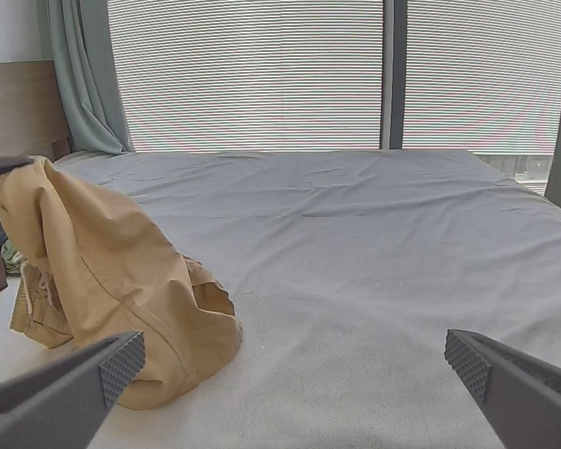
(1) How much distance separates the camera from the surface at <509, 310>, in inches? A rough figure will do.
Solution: The depth is 18 inches.
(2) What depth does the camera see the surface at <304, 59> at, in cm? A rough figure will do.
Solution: The depth is 138 centimetres.
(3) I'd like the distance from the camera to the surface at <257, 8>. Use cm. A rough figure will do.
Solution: Roughly 128 centimetres from the viewpoint.
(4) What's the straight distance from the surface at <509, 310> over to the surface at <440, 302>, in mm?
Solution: Somewhere around 117 millimetres.
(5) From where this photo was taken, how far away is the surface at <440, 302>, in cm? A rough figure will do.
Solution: 50 centimetres, roughly.
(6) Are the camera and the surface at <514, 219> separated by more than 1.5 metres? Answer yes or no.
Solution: No.
